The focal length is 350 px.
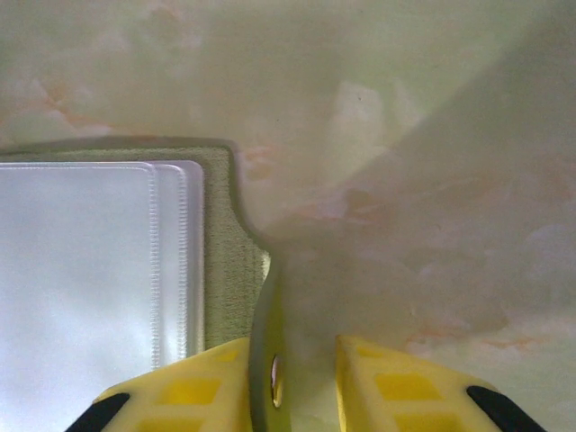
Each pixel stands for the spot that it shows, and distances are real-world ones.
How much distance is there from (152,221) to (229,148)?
0.102ft

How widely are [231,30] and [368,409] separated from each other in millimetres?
100

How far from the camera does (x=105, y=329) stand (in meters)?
0.103

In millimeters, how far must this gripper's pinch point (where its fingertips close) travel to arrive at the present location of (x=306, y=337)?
5

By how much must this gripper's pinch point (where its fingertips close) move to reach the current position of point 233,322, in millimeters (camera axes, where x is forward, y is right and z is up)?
(5, -18, 7)

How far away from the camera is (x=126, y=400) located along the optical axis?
6.3 cm

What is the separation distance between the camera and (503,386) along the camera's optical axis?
90mm

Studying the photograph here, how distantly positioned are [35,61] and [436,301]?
13.8 centimetres

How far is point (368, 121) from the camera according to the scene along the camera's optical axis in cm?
9.5

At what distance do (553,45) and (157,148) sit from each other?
0.110m

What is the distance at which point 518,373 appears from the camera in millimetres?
89

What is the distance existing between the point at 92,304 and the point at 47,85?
6.9 centimetres

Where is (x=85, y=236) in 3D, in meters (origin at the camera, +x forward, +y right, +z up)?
(0.104, -0.061, -0.006)

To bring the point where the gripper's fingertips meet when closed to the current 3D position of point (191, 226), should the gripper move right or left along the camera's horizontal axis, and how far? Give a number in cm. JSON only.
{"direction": "left", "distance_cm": 3.0}

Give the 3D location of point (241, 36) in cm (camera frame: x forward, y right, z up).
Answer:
(9.9, -1.4, 5.1)

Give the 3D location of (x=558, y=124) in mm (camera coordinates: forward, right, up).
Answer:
(89, 69, 24)

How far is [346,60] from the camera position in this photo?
3.76 inches

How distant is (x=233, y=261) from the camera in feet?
0.323

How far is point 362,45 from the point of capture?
0.312 feet

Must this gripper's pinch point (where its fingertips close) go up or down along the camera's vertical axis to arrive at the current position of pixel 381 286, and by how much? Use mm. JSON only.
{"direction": "up", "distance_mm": 18}

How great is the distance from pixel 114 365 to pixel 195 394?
44 mm

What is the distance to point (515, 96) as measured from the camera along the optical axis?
0.090 meters
